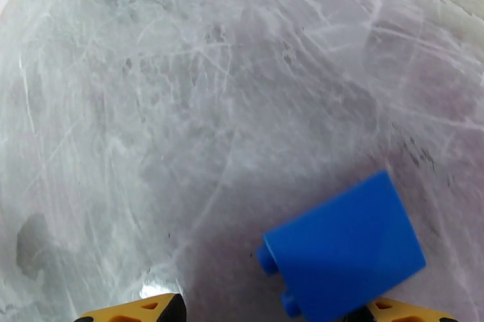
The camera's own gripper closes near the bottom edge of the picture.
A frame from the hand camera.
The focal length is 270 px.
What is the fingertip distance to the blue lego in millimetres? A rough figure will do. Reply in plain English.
Distance is 41 millimeters.
